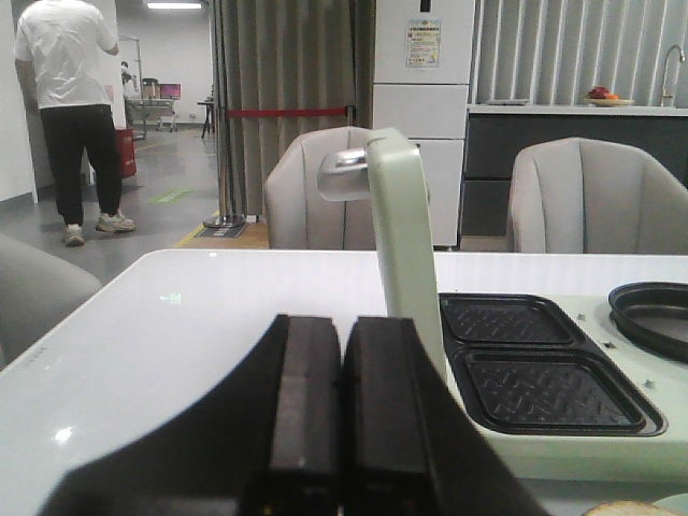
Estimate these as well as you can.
Operator: Camera-to-spot at x=423, y=312 range in millimetres? Roughly is fine.
Robot: 329 mm.
Operator: Depth of the spot at x=137, y=455 from the viewer in millimetres? Roughly is fine.
Robot: 68 mm.
Operator: What's the straight distance from the spot at x=407, y=331 over to the spot at x=438, y=469 in millimetres? Roughly is fine.
Robot: 38 mm.
Operator: So how much further back is the spot at x=259, y=334 than the spot at x=77, y=464, then in millimetres? Roughly is fine.
Robot: 224 mm.
Operator: Camera distance of the spot at x=407, y=331 in millimetres? Roughly is fine.
Robot: 107 mm.
Operator: From the camera, how far is the spot at x=438, y=469 in millimetres? Roughly is fine.
Robot: 71 mm.
